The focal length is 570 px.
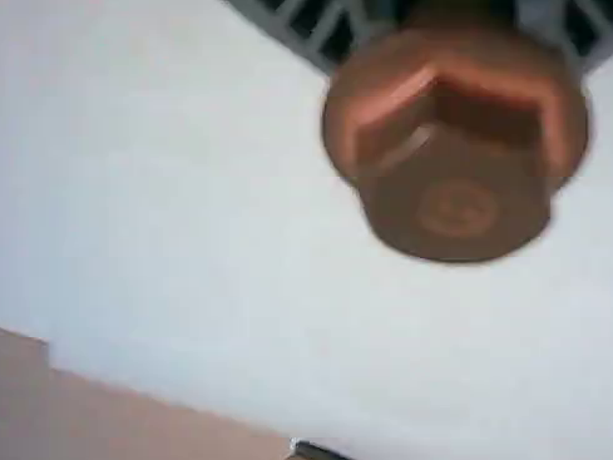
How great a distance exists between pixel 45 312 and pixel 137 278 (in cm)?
3.3

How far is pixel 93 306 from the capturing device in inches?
8.02

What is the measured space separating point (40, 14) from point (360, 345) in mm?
190

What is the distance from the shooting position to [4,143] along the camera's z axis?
0.659 feet

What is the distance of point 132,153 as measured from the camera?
0.224 m

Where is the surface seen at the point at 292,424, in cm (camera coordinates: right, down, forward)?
(-0.6, 7.8, 23.3)

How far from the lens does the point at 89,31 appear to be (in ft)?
0.741

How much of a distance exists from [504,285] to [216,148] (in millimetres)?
169

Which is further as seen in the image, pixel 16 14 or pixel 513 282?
pixel 513 282

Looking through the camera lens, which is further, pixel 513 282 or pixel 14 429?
pixel 513 282

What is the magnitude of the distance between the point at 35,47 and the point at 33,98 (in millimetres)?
21

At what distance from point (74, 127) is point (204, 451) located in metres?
0.131

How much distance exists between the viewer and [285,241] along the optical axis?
0.820 feet

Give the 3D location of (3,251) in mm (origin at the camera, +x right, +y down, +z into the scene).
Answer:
(-103, 7, 193)

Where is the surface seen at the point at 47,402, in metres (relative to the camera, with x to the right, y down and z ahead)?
(-0.086, 0.057, 0.190)

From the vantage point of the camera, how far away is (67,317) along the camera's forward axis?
0.651 feet

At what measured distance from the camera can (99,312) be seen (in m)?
0.204

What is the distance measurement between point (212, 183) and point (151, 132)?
0.032 meters

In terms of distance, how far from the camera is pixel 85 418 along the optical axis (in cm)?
19.5

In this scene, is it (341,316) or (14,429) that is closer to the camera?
(14,429)

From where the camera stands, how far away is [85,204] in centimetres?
21.0
